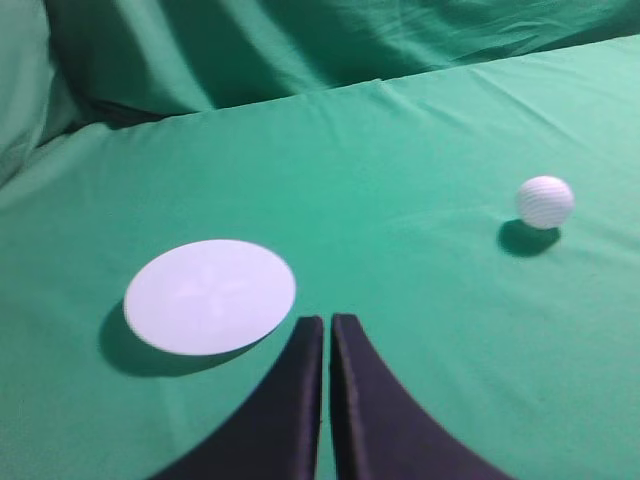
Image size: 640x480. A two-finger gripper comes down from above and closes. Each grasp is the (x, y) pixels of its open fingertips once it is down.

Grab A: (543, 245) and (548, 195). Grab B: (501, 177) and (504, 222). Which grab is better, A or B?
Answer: A

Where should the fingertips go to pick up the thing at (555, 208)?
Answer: [[498, 213], [585, 224]]

